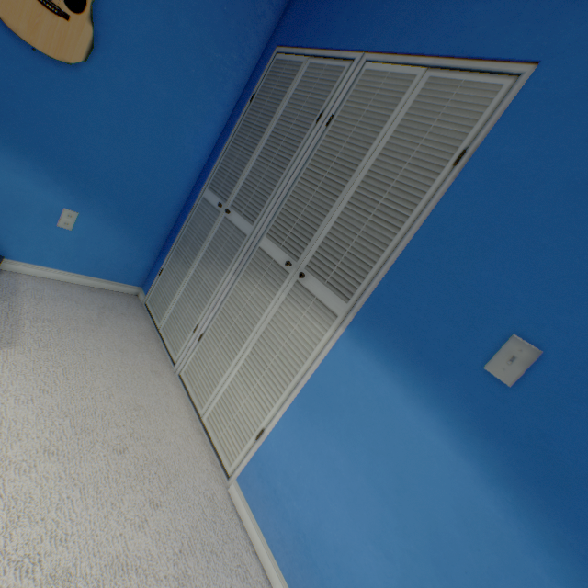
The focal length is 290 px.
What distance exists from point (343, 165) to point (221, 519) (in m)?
1.69

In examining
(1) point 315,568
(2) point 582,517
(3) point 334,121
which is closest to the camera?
(2) point 582,517

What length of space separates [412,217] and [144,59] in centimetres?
177

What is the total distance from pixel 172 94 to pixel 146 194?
0.66 m

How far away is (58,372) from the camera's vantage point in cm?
145

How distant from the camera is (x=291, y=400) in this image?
4.31 feet

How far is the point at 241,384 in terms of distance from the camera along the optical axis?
60.1 inches

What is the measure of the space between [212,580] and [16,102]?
2350mm

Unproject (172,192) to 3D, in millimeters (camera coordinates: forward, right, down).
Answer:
(2176, -901, -751)

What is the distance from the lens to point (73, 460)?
1162 mm

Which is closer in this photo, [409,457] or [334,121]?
[409,457]

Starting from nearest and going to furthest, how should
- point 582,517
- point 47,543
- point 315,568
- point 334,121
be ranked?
point 582,517, point 47,543, point 315,568, point 334,121

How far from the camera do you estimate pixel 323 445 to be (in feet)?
3.82

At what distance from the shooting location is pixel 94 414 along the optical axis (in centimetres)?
137

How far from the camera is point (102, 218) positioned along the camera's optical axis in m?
2.00

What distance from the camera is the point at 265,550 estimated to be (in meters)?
1.23

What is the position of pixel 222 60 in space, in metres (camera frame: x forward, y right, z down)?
(1.91, -0.46, -1.52)

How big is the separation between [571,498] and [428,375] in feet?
1.38

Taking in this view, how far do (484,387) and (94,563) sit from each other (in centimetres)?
135

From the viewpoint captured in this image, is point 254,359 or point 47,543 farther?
point 254,359

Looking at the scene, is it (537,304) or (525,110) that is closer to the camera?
(537,304)

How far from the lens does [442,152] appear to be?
111 cm

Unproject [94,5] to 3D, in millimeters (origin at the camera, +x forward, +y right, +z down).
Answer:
(1468, -998, -1438)
